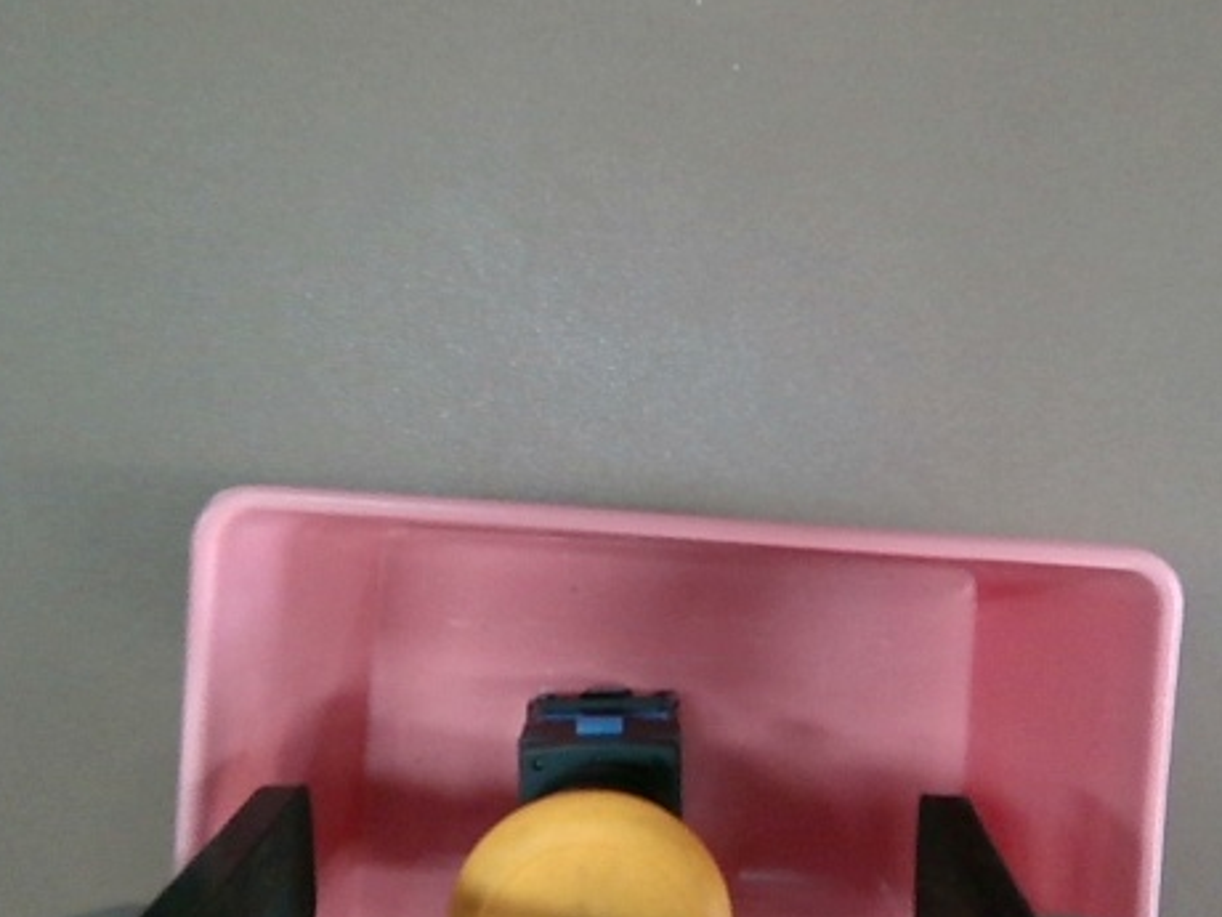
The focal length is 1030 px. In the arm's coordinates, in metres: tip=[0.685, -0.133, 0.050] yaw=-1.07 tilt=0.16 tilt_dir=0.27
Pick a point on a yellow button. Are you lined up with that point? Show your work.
Yellow button: pixel (588, 907)
Spot straight below the gripper: (624, 819)
Offset right in the image ≈ -0.005 m
Offset up in the image ≈ -0.002 m
Image right, in the arm's axes = (cos(yaw), sin(yaw)) = (cos(-1.07), sin(-1.07)) = (0.480, -0.877)
Image up, in the arm's axes = (-sin(yaw), cos(yaw)) = (0.877, 0.480)
Move = offset right × image right + offset up × image up = -0.005 × (0.480, -0.877) + (-0.002) × (0.877, 0.480) = (-0.004, 0.003) m
Goal = tip + move = (0.685, -0.133) + (-0.004, 0.003) = (0.681, -0.130) m
Distance to move = √((-0.004)² + 0.003²) = 0.005 m
Lined up (within 0.02 m)? 0.005 < 0.02, so yes
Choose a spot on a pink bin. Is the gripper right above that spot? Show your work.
Pink bin: pixel (375, 633)
Spot straight below the gripper: (624, 819)
Offset right in the image ≈ -0.052 m
Offset up in the image ≈ 0.024 m
Image right, in the arm's axes = (cos(yaw), sin(yaw)) = (cos(-1.07), sin(-1.07)) = (0.480, -0.877)
Image up, in the arm's axes = (-sin(yaw), cos(yaw)) = (0.877, 0.480)
Move = offset right × image right + offset up × image up = -0.052 × (0.480, -0.877) + 0.024 × (0.877, 0.480) = (-0.004, 0.057) m
Goal = tip + move = (0.685, -0.133) + (-0.004, 0.057) = (0.681, -0.076) m
Distance to move = √((-0.004)² + 0.057²) = 0.057 m
Lined up (within 0.02 m)? 0.057 ≥ 0.02, so no
